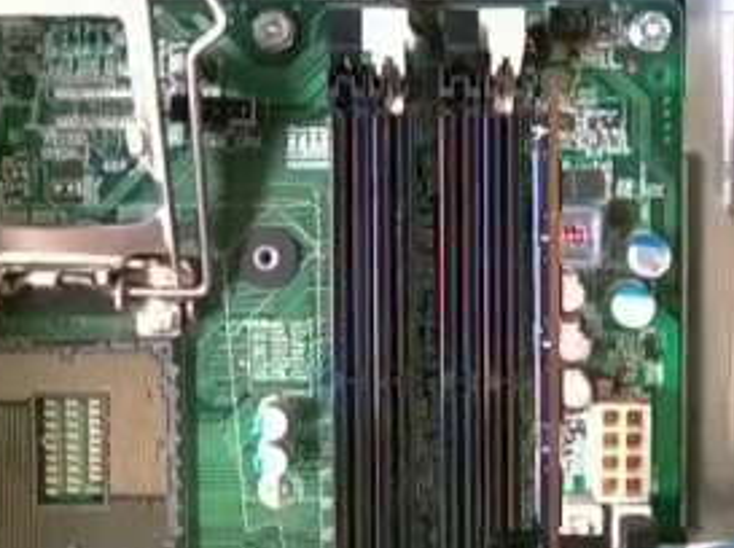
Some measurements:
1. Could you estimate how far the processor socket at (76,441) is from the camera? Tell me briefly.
About 212 millimetres.
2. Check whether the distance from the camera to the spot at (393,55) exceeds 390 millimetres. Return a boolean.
False
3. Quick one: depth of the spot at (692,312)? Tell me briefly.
Close to 212 millimetres.
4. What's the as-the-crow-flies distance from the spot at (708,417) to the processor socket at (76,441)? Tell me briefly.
Roughly 126 millimetres.
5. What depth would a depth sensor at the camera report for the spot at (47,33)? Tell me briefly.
Somewhere near 207 millimetres.
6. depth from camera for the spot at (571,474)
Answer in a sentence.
It's about 199 millimetres away.
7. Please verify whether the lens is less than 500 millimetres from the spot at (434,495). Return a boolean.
True
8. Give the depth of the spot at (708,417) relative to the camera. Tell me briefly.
215 millimetres or so.
